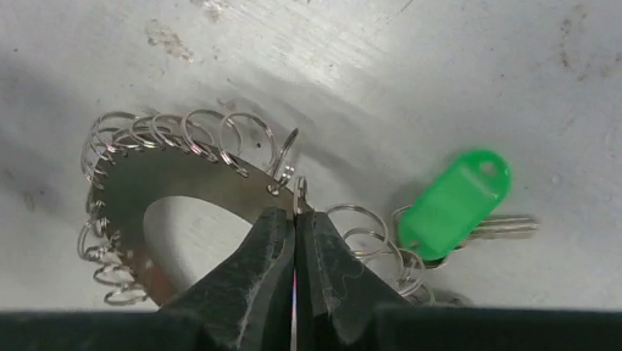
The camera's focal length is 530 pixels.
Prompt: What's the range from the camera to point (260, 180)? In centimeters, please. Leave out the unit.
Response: 21.3

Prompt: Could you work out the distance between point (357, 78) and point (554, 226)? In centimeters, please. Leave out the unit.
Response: 9.1

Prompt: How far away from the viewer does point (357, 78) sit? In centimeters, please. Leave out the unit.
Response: 19.4

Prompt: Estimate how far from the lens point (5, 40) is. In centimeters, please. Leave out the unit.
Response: 22.9

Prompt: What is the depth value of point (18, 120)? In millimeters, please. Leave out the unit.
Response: 246

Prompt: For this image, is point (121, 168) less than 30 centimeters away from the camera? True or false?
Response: True.

